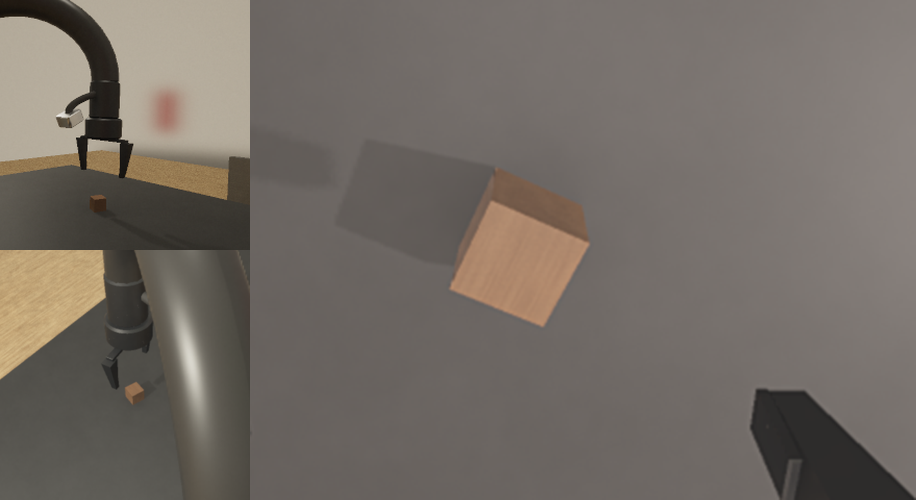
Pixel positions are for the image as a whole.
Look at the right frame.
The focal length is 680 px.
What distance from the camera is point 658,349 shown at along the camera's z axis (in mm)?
224

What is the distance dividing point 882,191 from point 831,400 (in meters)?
0.076

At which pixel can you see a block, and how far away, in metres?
(520, 248), 0.175 metres

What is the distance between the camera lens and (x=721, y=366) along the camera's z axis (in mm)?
229

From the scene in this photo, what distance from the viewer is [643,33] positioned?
183 mm

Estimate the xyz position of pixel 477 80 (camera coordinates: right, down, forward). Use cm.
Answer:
(-2.9, -4.6, 18.4)

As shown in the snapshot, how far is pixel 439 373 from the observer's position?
0.223m

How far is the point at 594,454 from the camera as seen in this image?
24.1 centimetres

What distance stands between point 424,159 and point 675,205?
0.245ft

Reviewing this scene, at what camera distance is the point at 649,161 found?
0.647 feet

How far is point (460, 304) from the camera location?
0.212m

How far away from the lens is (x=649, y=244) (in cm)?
20.8

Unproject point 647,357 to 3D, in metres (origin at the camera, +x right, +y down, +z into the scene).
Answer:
(0.021, 0.036, 0.225)
